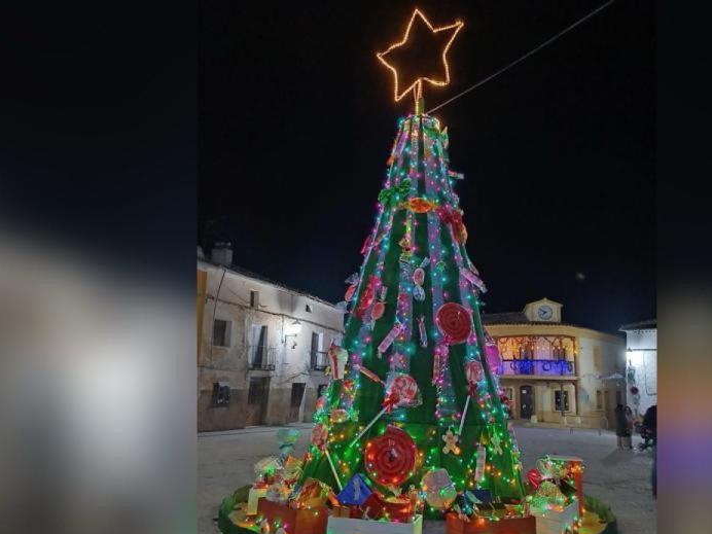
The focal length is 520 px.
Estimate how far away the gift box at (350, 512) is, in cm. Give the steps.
Edge pixels: (333, 510), (364, 512)
Actual size ≈ 38.0 cm
Apparent size = √((364 - 333)² + (512 - 510)²) = 31 px
Distance = focal length · actual size / apparent size = 520 · 38.0 / 31 = 637.4 cm
